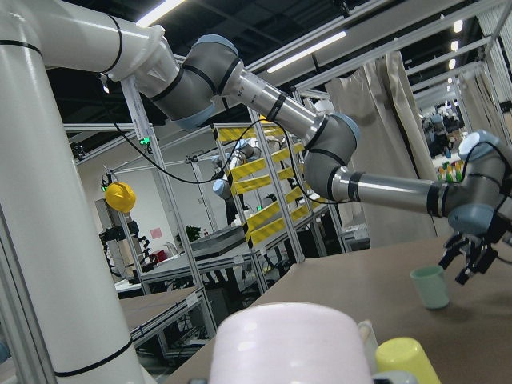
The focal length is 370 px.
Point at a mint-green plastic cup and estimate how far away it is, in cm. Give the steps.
Position in the image: (427, 278)
Opposite edges: (425, 266), (433, 308)
Span in the image = √((433 − 425)² + (308 − 266)²) = 43 px
True span ≈ 10.2 cm
Distance = focal length × true span / span in the image = 370 × 10.2 / 43 = 87.8 cm
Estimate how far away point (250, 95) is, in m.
1.05
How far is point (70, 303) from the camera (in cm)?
56.1
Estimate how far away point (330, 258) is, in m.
1.64
